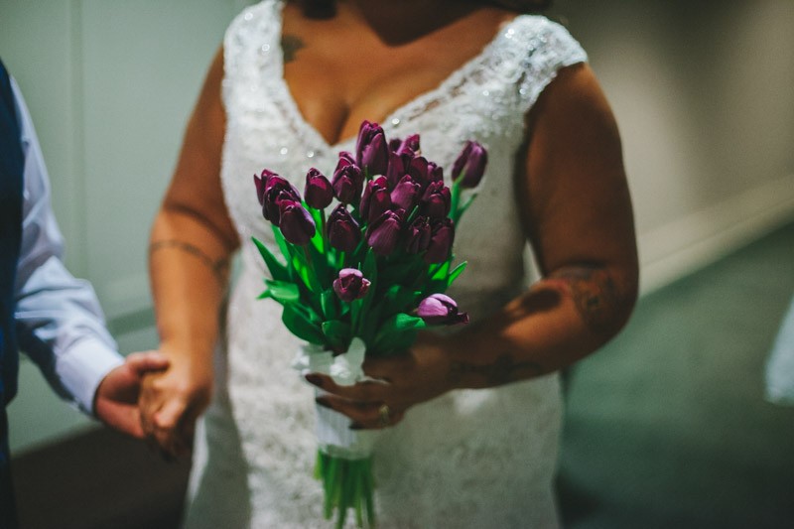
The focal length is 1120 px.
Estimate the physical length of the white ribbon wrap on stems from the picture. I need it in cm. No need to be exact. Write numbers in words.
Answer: thirteen centimetres
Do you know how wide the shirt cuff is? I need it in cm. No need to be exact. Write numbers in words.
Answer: eight centimetres
